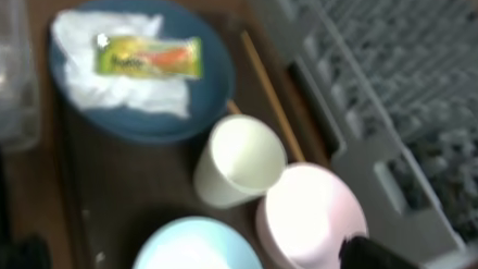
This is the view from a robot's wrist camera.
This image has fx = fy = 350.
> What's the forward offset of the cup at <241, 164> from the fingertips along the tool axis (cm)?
24.8 centimetres.
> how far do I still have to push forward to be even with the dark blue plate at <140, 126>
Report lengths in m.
0.287 metres.
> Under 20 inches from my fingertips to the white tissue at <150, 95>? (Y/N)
Y.
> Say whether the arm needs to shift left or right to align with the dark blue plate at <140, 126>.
Left.
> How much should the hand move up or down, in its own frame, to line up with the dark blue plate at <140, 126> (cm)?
10.2 centimetres down.
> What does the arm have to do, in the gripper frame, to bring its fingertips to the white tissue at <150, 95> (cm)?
5.2 centimetres left, 7.7 centimetres down, 32.0 centimetres forward.
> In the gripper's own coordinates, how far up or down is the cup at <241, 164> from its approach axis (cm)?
12.7 centimetres down.
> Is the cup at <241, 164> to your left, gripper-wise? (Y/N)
N.
